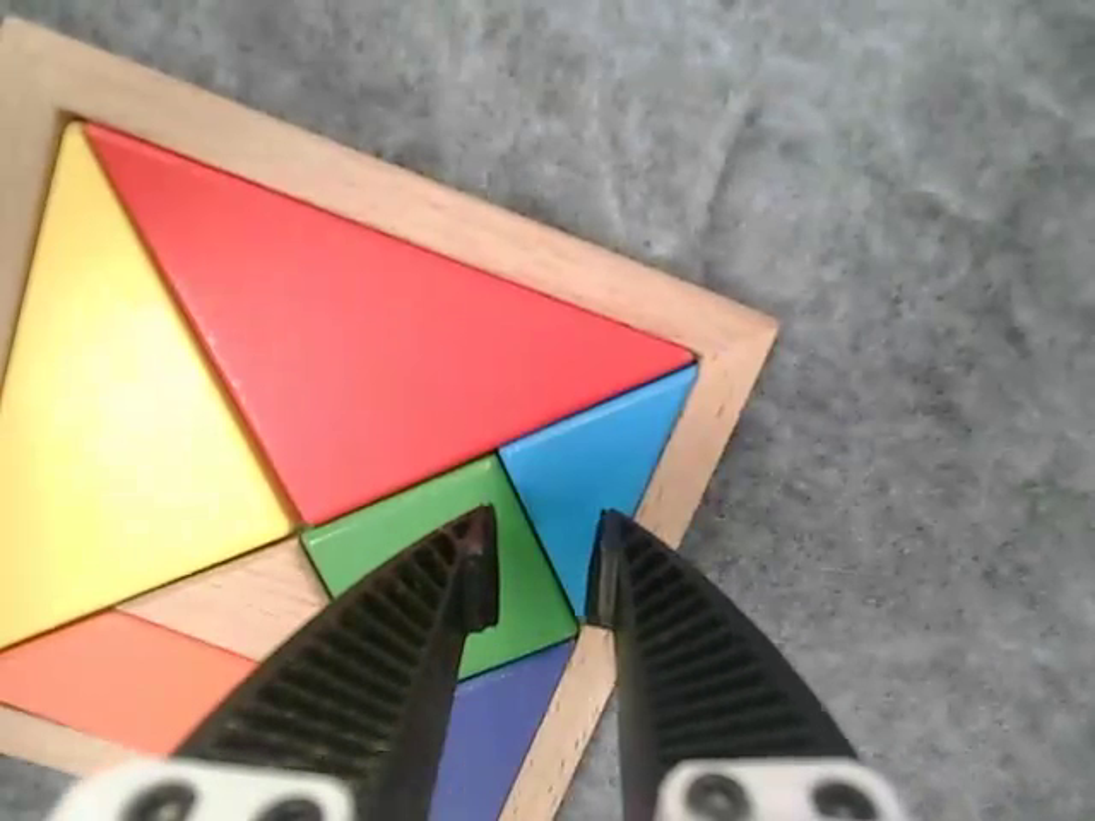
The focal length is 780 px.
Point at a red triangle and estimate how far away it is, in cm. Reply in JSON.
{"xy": [377, 342], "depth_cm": 13.0}
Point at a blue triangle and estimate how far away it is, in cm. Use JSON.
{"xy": [601, 454], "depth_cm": 13.5}
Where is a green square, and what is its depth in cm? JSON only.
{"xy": [380, 534], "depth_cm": 13.6}
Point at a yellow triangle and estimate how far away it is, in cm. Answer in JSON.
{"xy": [122, 428], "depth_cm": 13.3}
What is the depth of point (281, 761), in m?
0.08
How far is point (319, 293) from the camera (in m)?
0.13
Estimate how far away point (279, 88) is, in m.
0.13
